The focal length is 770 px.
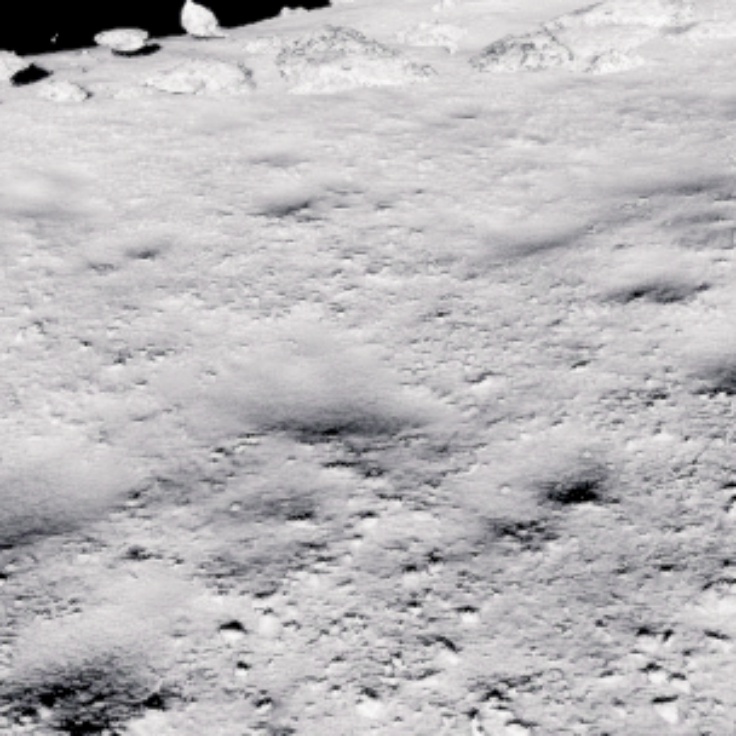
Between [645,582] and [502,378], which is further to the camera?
[502,378]

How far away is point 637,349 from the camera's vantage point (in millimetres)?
4683

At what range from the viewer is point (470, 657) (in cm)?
295

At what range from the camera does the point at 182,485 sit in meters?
4.02

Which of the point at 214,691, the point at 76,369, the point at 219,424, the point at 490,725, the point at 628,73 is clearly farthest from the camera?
the point at 628,73

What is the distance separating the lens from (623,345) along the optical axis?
4749 millimetres

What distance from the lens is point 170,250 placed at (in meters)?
6.42

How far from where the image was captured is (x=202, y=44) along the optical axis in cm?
1216

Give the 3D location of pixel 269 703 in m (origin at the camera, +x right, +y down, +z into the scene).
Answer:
(-0.36, 1.21, 2.84)

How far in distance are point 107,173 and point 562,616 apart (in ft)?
21.3

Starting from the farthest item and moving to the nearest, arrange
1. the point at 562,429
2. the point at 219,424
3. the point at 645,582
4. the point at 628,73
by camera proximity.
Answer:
the point at 628,73 > the point at 219,424 > the point at 562,429 > the point at 645,582

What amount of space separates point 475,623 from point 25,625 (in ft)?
6.16

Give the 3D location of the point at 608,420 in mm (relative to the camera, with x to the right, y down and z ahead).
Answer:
(1260, 266, 4178)

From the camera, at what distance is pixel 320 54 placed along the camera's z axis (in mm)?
10378

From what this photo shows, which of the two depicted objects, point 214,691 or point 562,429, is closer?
point 214,691

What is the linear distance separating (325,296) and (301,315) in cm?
30

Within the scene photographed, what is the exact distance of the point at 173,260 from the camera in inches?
247

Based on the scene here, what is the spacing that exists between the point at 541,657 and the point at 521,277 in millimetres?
3301

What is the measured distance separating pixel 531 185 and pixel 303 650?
17.5ft

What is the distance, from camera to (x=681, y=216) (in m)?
6.15

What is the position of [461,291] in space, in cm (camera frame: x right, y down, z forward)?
(66, -56, 565)

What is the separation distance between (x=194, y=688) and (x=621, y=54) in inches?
370
